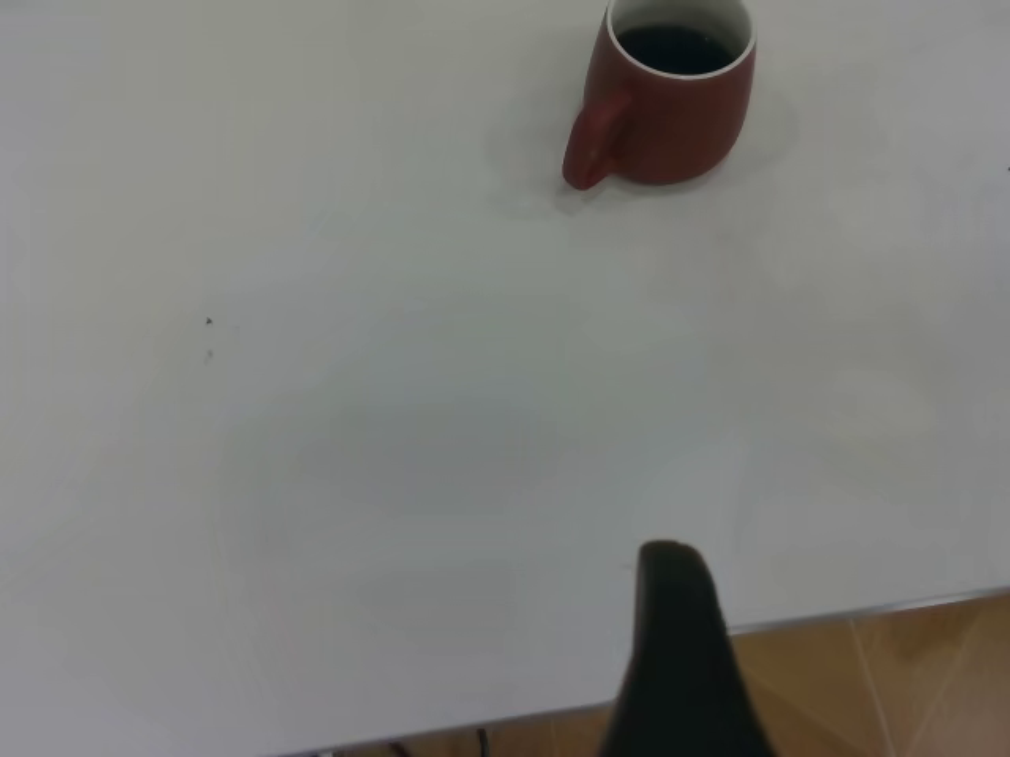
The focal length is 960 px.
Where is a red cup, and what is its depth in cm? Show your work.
Pixel: (673, 95)
Opposite edges: (583, 95), (750, 95)
Size in pixels = 750 - 583 = 167 px
Actual size ≈ 9.0 cm
Depth = focal length · actual size / size in pixels = 960 · 9.0 / 167 = 51.7 cm
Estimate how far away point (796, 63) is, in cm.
59.5
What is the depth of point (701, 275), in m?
0.542
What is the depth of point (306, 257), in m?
0.551
